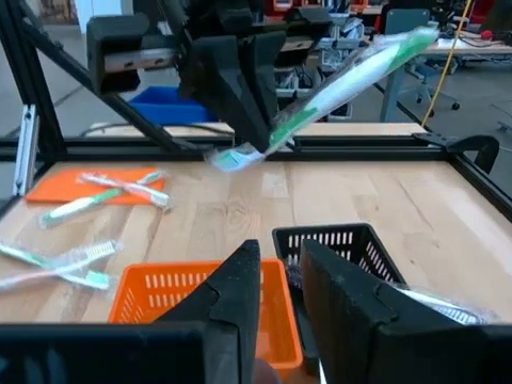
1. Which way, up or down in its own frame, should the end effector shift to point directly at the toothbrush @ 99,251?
Down.
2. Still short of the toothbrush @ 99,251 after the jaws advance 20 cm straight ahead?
Yes.
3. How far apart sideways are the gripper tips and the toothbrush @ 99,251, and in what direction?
Left 17.9 cm.
